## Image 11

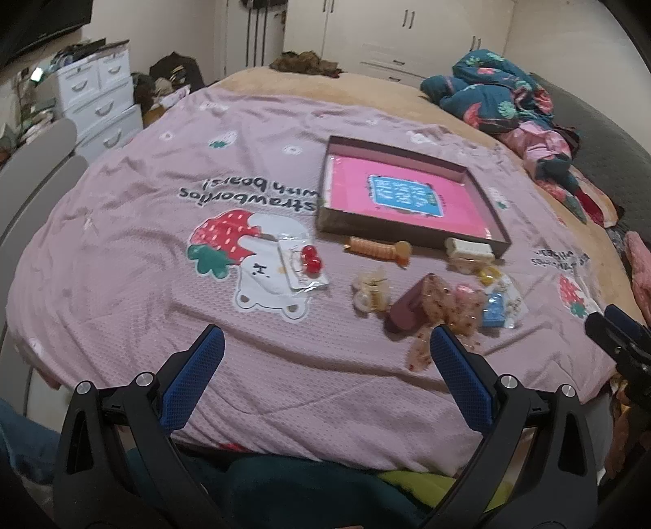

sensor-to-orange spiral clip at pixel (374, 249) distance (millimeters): 298
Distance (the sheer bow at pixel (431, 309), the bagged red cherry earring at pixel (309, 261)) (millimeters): 134
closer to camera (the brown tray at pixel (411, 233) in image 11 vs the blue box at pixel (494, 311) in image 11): blue box
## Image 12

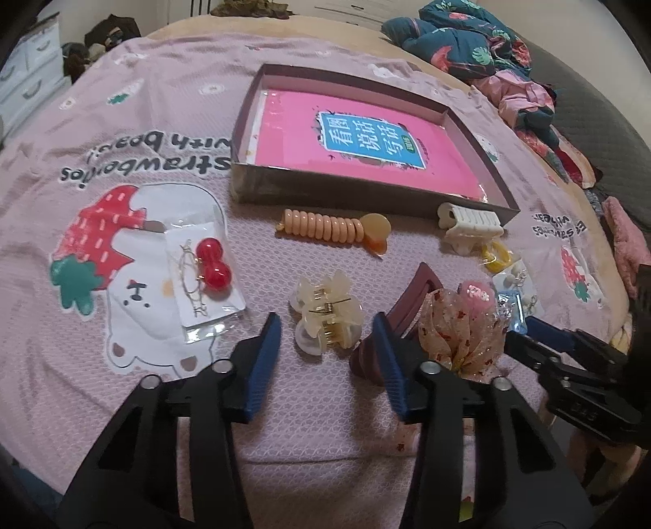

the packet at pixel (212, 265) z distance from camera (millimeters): 132
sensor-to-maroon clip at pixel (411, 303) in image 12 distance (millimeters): 149
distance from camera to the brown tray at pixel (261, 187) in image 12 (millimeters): 171
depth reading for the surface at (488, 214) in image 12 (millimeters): 207
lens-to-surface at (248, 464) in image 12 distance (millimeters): 94
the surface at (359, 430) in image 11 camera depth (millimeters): 176
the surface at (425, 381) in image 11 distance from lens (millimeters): 202
